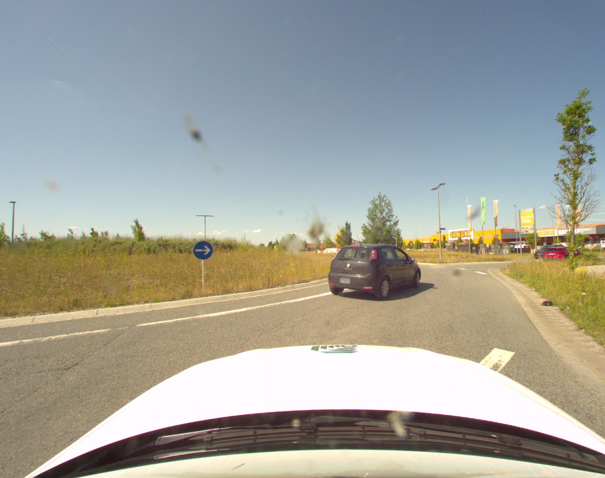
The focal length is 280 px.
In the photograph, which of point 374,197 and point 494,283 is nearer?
point 494,283

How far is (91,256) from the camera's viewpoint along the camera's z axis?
39.6 feet

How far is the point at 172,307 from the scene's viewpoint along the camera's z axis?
7304mm

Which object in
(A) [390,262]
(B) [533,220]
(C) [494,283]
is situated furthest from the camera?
(B) [533,220]

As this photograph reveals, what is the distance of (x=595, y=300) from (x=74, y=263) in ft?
49.1

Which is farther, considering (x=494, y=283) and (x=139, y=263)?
(x=139, y=263)

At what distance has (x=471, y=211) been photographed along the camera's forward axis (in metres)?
41.5

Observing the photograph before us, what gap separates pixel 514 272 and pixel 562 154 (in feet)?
18.1

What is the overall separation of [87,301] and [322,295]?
20.2 feet

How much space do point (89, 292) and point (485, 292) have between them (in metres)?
11.6

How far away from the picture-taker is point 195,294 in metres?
8.45

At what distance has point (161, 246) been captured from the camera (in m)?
14.3

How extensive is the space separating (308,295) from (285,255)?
909 cm

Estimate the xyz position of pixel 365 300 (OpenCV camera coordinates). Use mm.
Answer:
(1650, 1562, 7104)

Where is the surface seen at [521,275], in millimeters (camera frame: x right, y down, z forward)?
(9129, 1506, 10839)

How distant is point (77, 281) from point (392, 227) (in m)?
44.6

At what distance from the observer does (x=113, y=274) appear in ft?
33.2

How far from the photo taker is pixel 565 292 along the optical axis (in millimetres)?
6480

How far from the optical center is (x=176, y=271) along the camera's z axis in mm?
10600

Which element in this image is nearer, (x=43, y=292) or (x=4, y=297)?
(x=4, y=297)

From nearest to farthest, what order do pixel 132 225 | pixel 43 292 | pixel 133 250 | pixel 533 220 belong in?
1. pixel 43 292
2. pixel 133 250
3. pixel 132 225
4. pixel 533 220

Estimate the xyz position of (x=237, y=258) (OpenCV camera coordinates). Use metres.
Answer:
(-3.00, 0.94, 13.88)

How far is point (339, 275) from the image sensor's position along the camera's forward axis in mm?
7208
